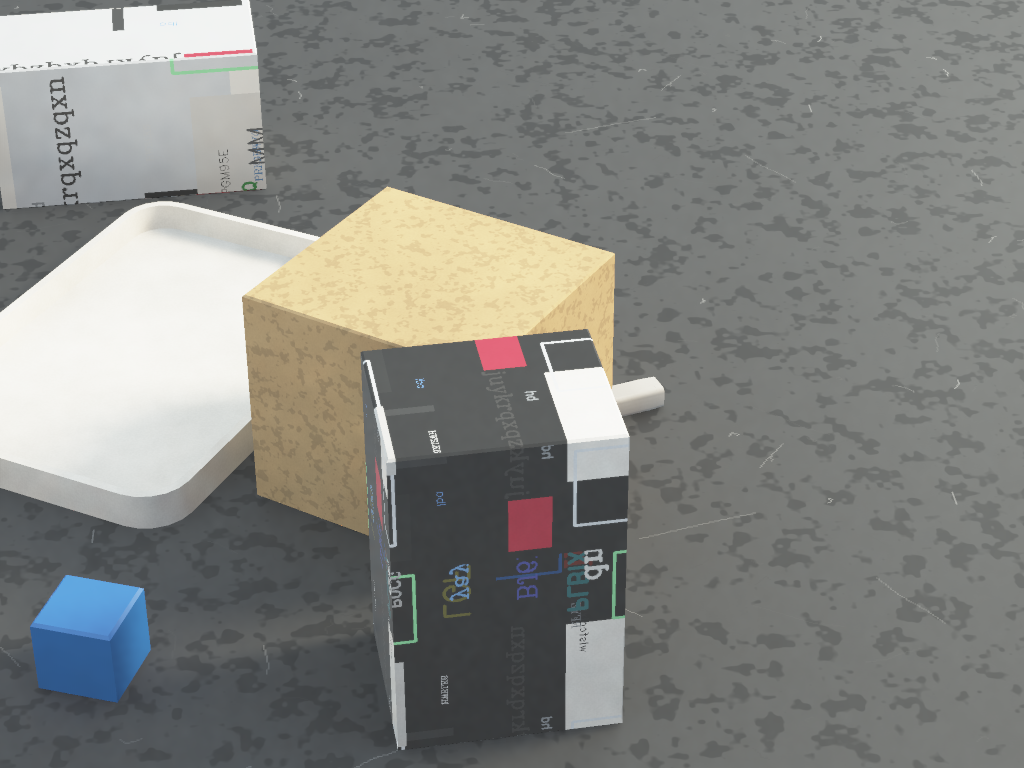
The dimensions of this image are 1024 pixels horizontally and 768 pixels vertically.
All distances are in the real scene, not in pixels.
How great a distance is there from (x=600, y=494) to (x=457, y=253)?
0.562 feet

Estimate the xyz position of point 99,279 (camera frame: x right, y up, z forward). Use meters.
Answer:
(-0.182, 0.046, 1.074)

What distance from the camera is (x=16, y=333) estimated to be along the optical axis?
103.7cm

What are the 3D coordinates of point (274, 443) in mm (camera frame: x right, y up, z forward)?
(-90, -23, 923)

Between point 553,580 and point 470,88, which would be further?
point 470,88

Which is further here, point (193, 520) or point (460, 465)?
point (193, 520)

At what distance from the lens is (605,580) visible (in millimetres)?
796

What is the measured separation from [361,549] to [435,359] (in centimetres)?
13.6

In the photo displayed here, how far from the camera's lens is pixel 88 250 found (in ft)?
3.520

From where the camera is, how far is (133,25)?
1.134 metres

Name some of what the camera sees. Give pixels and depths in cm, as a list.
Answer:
- cube [90, 638]: 82.8 cm
- tray [136, 365]: 101.6 cm

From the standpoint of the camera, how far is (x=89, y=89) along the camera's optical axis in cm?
110.6

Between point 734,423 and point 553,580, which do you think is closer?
point 553,580

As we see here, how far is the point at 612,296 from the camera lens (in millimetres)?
927

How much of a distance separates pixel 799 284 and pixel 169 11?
1.065ft

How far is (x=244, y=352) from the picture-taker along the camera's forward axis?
3.359ft

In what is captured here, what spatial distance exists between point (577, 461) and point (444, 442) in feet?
0.139

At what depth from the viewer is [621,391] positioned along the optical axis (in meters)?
0.985
